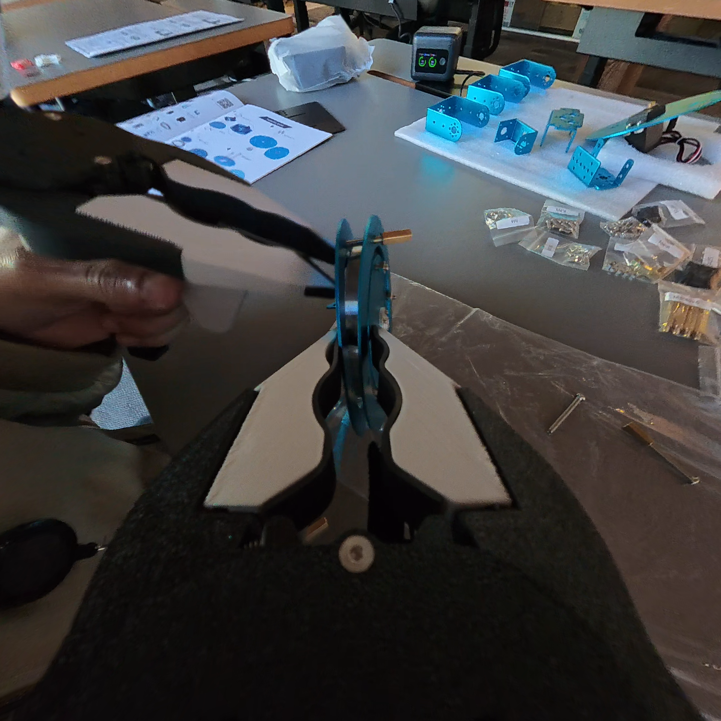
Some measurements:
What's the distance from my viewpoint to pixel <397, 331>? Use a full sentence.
Seen from the camera, pixel <397, 331> lies at a depth of 25.1 centimetres.
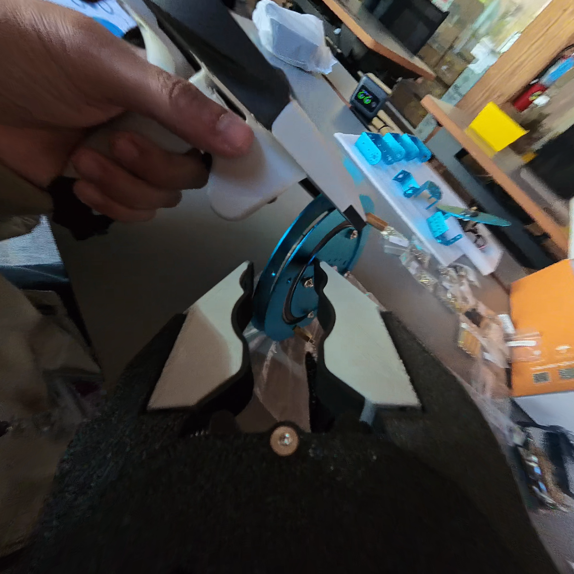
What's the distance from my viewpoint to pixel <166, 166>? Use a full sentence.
Seen from the camera, pixel <166, 166> lies at a depth of 12.3 centimetres.
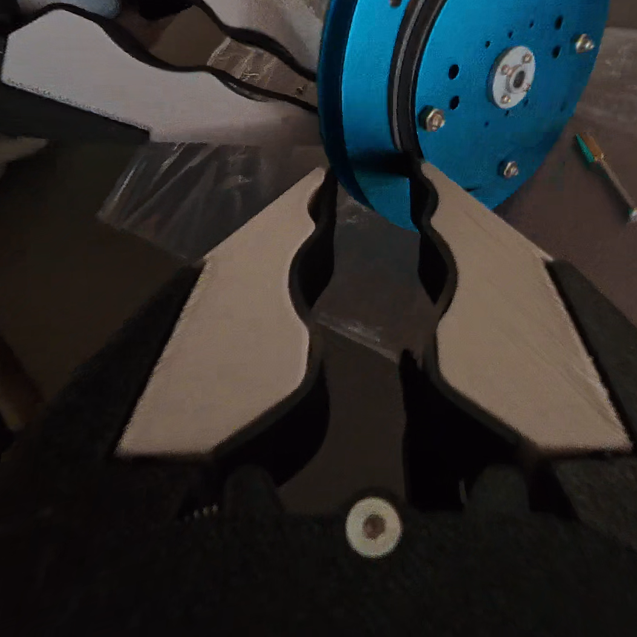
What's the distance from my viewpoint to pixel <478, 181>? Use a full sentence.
Seen from the camera, pixel <478, 181> lies at a depth of 15.5 centimetres.
